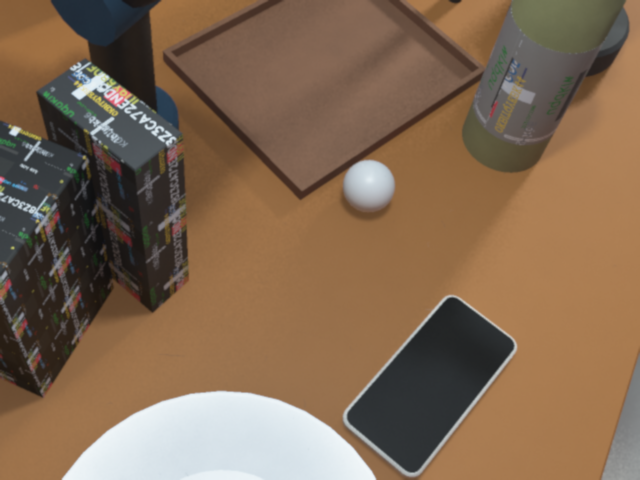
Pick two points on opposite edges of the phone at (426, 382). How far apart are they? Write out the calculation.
Real size ≈ 6.8 cm
Edge pixels: (393, 356), (466, 414)
Size in pixels = √((466 − 393)² + (414 − 356)²) = 93 px
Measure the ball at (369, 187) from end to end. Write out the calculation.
Real size ≈ 4.1 cm
Edge pixels: (369, 160), (369, 211)
Size in pixels = 211 − 160 = 51 px
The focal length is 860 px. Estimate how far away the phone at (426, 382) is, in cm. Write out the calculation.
Distance = focal length × real size ÷ size in pixels = 860 × 6.8 ÷ 93 = 62.9 cm
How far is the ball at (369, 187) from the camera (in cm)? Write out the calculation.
Distance = focal length × real size ÷ size in pixels = 860 × 4.1 ÷ 51 = 69.1 cm
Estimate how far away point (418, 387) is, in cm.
63.2
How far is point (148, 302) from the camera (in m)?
0.64
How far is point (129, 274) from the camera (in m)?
0.62
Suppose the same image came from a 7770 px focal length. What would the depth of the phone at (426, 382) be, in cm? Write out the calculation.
Distance = focal length × real size ÷ size in pixels = 7770 × 6.8 ÷ 93 = 568.1 cm
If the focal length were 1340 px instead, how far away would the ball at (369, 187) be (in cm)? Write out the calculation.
Distance = focal length × real size ÷ size in pixels = 1340 × 4.1 ÷ 51 = 107.7 cm
